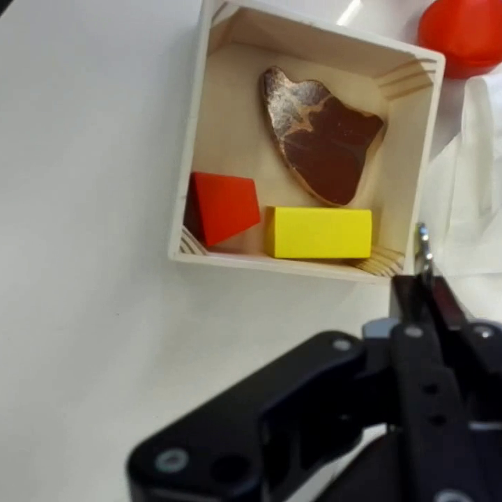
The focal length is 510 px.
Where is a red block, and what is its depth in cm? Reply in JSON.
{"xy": [222, 213], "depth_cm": 27.3}
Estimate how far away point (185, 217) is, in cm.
26.9
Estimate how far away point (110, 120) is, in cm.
29.0
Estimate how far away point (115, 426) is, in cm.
31.0
